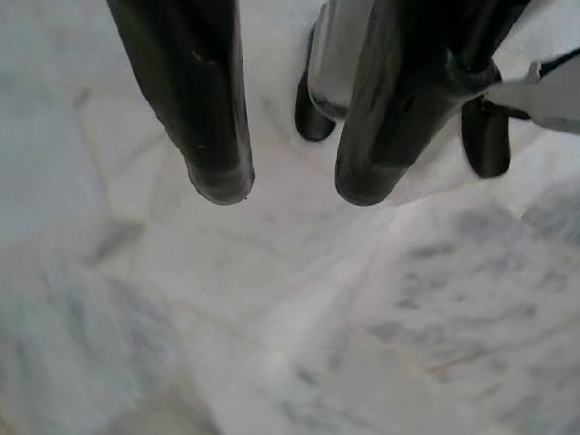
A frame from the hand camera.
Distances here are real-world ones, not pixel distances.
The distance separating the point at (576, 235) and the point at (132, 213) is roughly 30.4 inches.
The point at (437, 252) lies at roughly 25.3 inches from the camera.
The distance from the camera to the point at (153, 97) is 2.4 inches.
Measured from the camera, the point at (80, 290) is 24.8 inches away.
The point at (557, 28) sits 24.3 inches from the camera.
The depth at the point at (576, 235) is 25.5 inches.
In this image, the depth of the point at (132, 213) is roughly 24.4 inches.
